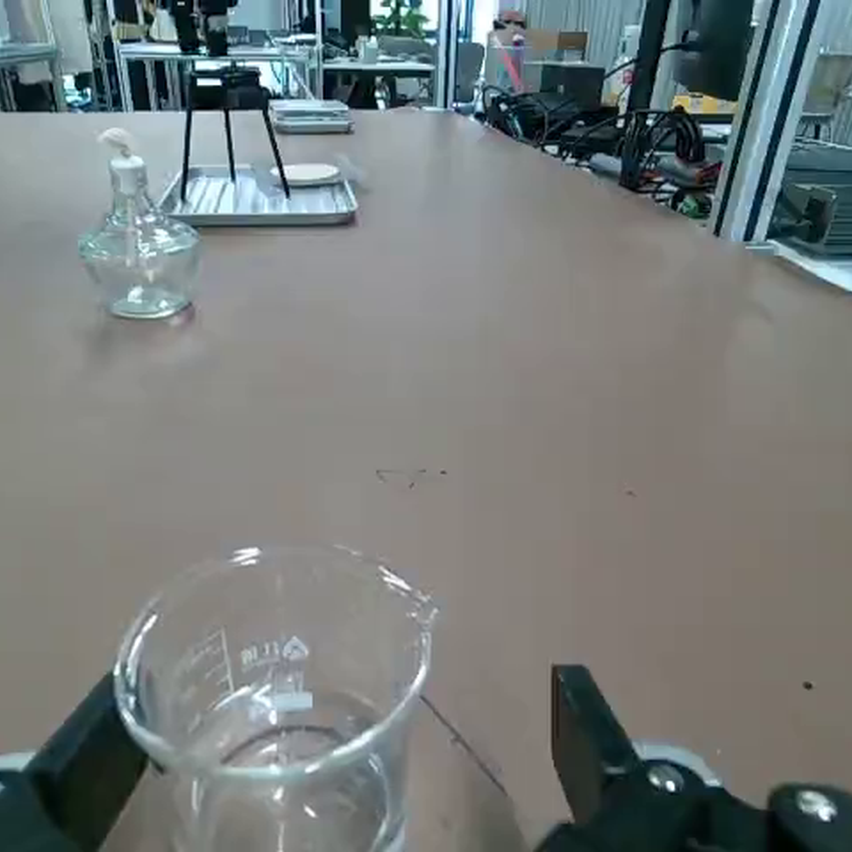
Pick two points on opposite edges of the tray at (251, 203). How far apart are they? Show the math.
Actual span ≈ 20.6 cm
Opposite edges: (162, 196), (354, 196)
Span in the image = 354 - 162 = 192 px
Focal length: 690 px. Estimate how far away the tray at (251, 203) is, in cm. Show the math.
Depth = focal length · actual span / span in the image = 690 · 20.6 / 192 = 74.0 cm
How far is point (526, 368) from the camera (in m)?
0.406
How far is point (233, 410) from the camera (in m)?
0.354
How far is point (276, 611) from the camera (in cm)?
16.2
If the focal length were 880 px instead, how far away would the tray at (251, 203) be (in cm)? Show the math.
Depth = focal length · actual span / span in the image = 880 · 20.6 / 192 = 94.4 cm
